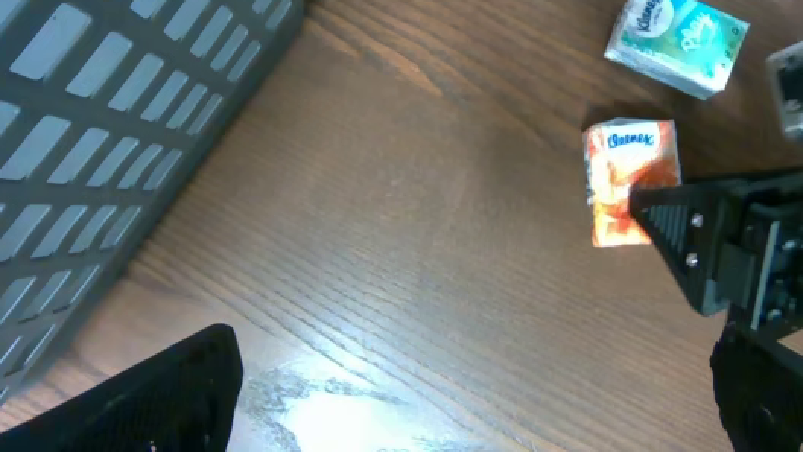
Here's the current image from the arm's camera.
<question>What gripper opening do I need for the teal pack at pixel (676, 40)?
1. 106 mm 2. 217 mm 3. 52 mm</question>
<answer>3.</answer>
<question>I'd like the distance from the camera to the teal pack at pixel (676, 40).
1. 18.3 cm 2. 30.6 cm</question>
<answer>2.</answer>
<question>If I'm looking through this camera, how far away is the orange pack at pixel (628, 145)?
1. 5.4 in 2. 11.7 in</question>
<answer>2.</answer>
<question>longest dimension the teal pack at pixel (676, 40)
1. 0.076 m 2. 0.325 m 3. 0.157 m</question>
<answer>1.</answer>
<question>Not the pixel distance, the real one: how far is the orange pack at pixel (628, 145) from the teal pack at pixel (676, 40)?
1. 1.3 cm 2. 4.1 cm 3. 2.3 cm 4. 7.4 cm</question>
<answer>4.</answer>
